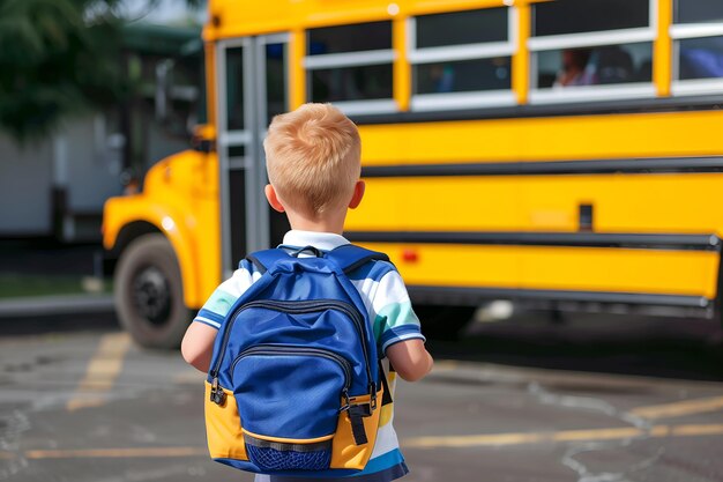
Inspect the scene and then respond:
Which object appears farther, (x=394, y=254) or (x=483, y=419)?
(x=394, y=254)

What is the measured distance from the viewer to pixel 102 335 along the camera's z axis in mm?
9820

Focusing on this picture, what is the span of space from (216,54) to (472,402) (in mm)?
3306

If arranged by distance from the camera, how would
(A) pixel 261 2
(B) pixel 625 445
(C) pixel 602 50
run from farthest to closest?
1. (A) pixel 261 2
2. (C) pixel 602 50
3. (B) pixel 625 445

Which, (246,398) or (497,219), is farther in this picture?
(497,219)

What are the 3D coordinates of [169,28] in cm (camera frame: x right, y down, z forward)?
(-376, -416, 2273)

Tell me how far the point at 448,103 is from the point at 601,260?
1388 mm

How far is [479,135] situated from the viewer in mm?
7051

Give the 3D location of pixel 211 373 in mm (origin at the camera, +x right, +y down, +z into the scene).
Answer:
(-307, 272, 2381)

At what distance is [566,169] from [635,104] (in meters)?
0.54

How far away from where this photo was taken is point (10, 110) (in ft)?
48.3

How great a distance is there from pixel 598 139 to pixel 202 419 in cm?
273

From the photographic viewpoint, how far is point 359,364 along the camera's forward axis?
2.29 m

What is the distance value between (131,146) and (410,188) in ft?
53.5

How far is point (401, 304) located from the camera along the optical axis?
238 centimetres

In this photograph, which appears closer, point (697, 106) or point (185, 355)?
point (185, 355)

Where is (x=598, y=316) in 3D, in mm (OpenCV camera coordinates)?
(2154, 681, 10539)

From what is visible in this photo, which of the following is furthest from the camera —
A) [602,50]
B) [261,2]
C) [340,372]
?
[261,2]

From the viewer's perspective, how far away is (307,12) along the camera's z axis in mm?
7676

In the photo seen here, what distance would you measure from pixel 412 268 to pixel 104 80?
8.95 m

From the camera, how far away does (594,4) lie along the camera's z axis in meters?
6.68

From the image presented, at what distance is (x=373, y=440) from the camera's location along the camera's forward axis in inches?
92.7

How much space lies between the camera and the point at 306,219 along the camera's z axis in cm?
242
